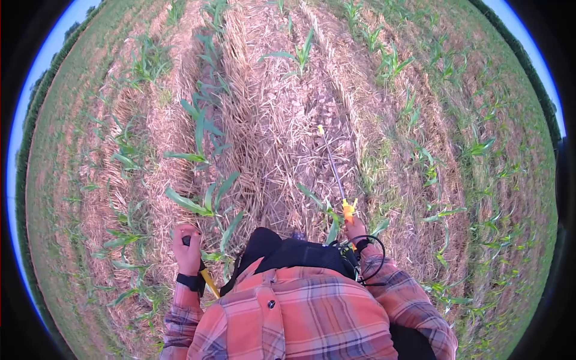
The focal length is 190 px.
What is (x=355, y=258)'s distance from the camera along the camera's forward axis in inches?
19.93

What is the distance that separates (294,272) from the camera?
0.309m

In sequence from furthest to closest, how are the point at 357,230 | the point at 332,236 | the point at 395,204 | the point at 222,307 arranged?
1. the point at 395,204
2. the point at 332,236
3. the point at 357,230
4. the point at 222,307

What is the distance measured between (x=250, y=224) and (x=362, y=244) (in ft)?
2.738

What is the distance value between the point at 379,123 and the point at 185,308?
60.30 inches

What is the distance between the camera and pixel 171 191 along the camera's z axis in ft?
2.640

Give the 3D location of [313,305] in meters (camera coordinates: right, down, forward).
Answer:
(0.031, 0.157, 0.200)

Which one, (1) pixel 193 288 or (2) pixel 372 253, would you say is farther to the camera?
(2) pixel 372 253

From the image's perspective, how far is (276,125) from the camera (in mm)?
1291

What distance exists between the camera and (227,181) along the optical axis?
38.74 inches

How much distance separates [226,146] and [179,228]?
36.62 inches

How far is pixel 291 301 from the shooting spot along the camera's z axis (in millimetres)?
210

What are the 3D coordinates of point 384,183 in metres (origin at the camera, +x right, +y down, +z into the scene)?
(0.692, -0.004, 1.218)

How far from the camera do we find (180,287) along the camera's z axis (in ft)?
0.987

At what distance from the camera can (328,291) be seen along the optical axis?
8.77 inches

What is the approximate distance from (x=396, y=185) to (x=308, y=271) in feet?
3.898

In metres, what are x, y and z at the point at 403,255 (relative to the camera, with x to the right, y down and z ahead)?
(0.865, 0.533, 1.122)

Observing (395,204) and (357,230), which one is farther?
(395,204)

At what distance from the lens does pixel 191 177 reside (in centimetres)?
119.1

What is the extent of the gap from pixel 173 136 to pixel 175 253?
133.1 centimetres

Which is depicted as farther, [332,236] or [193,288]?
[332,236]

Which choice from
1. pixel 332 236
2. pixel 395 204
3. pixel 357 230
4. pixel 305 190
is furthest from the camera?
pixel 395 204

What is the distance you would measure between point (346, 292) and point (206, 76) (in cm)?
179.6
